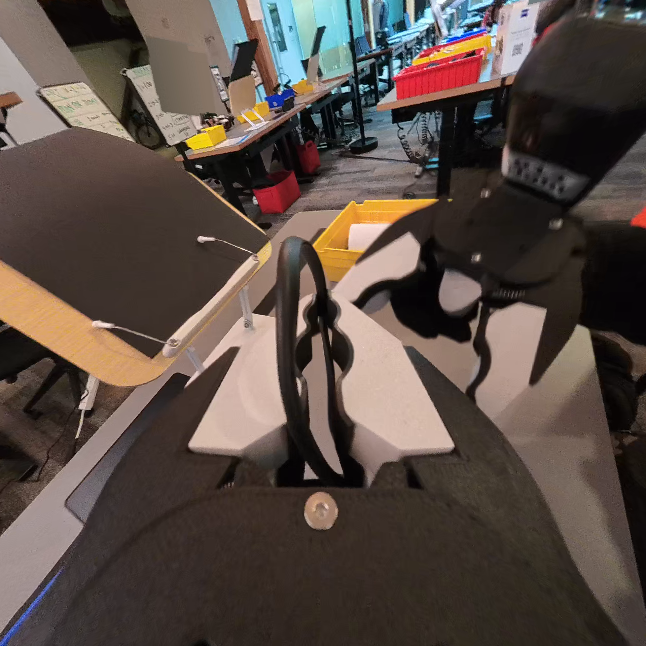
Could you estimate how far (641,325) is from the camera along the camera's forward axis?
9.21 inches

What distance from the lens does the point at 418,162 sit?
7.650 ft

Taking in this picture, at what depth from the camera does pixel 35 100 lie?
316.1cm

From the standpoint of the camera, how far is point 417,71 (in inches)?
54.34

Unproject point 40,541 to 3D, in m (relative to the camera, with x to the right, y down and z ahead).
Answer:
(-0.414, 0.321, 0.398)

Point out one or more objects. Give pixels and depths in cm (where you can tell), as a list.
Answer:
- thin black cable [290,314]
- yellow bin [335,251]: 56.2 cm

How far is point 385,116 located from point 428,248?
5.578 m

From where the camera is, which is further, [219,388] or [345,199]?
[345,199]

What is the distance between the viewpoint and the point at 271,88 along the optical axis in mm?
3776

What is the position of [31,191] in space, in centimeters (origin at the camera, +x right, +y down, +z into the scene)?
(-41.5, -18.7, 38.5)

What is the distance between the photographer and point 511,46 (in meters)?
1.244

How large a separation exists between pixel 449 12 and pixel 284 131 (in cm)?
197.0

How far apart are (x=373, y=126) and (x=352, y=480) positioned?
516.7 cm

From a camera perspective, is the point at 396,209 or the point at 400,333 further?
the point at 396,209

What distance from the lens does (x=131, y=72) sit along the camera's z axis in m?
1.302

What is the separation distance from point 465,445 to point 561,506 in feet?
1.170

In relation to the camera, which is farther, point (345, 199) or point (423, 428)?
point (345, 199)

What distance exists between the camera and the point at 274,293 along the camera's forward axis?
2.226 feet
